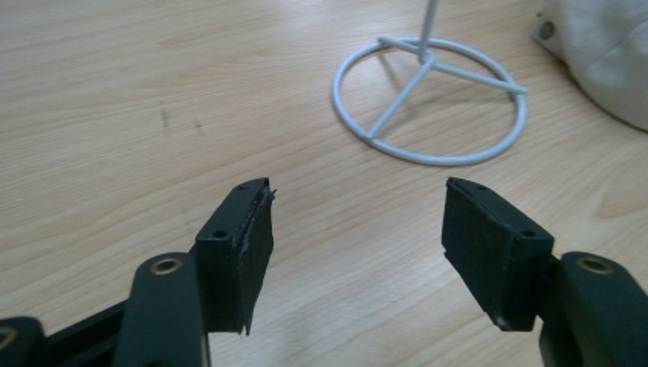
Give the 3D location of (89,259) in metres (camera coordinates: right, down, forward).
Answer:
(-0.118, 0.039, 0.167)

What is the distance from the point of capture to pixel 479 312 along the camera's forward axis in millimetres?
150

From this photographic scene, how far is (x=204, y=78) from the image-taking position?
0.829 ft

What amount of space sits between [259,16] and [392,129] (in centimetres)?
18.3

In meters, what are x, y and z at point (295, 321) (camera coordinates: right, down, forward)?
(-0.012, 0.063, 0.148)

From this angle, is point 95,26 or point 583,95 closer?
point 583,95

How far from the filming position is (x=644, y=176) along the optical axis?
19.6cm

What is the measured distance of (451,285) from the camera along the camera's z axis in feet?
0.52

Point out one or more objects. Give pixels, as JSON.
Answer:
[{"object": "wire stand", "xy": [430, 98]}]

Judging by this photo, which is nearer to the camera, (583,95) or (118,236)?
(118,236)

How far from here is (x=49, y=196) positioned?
189 mm

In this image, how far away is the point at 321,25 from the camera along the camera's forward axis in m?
0.30

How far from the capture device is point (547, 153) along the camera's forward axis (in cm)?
20.7

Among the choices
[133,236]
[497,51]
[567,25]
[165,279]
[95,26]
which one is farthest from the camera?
[95,26]

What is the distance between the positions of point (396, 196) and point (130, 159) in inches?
6.45

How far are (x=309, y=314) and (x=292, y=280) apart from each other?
18mm

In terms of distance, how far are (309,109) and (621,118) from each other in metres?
0.21

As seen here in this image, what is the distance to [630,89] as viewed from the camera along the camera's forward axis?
0.688ft
